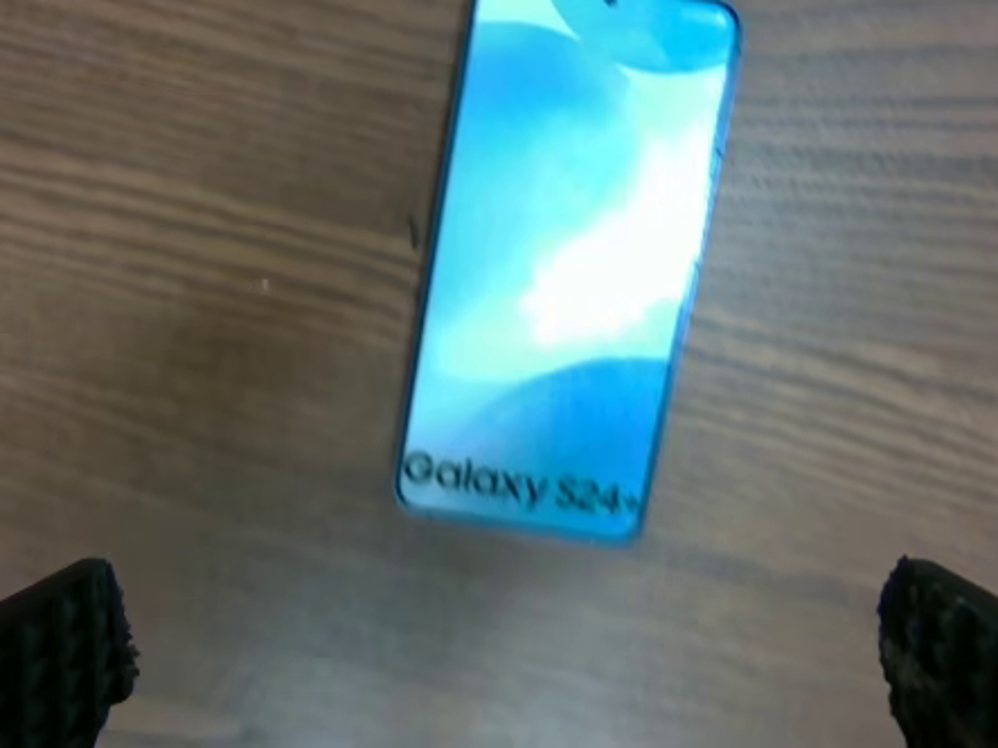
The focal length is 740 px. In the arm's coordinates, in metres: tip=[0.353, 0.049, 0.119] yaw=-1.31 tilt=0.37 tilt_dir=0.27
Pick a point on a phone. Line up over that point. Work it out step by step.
Phone: pixel (600, 59)
Where the gripper would land: (483, 424)
Offset right in the picture ≈ 0.031 m
Offset up in the picture ≈ 0.101 m
Picture right, in the arm's axes = (cos(yaw), sin(yaw)) = (cos(-1.31), sin(-1.31)) = (0.258, -0.966)
Picture up, in the arm's axes = (-sin(yaw), cos(yaw)) = (0.966, 0.258)
Move = offset right × picture right + offset up × picture up = 0.031 × (0.258, -0.966) + 0.101 × (0.966, 0.258) = (0.106, -0.004) m
New position = tip + move = (0.353, 0.049) + (0.106, -0.004) = (0.459, 0.045) m
Length of the move = √(0.106² + (-0.004)²) = 0.106 m
Lined up to begin with (within 0.02 m)? 0.106 ≥ 0.02, so no
